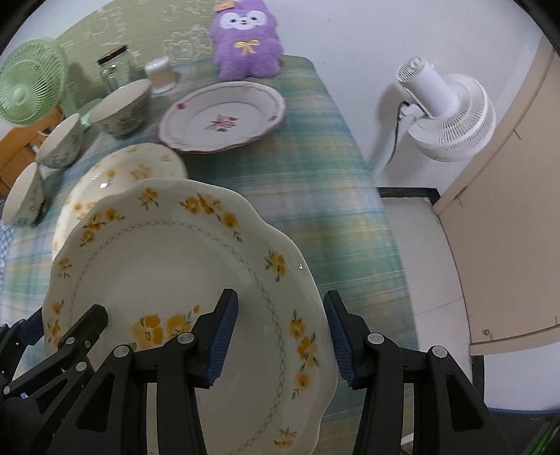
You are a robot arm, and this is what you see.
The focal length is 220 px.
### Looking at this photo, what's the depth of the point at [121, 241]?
about 0.130 m

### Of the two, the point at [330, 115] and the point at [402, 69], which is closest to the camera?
the point at [330, 115]

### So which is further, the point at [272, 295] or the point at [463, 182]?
the point at [463, 182]

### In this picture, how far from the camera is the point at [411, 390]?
about 0.140 m

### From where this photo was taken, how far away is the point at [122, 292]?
about 0.125 m

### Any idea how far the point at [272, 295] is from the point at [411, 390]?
about 0.175 m

